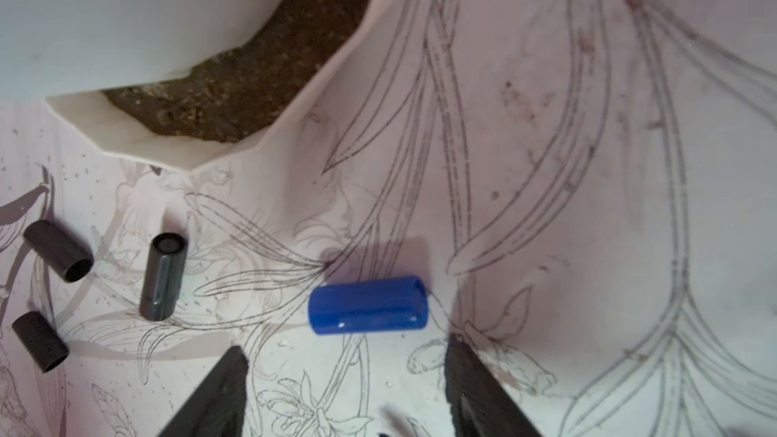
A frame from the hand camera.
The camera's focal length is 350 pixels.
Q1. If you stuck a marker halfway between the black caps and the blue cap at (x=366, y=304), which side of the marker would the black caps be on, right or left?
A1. left

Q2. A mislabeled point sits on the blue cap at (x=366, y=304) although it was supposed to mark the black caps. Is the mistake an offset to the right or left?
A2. right

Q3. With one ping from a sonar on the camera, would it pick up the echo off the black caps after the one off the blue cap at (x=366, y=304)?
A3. yes

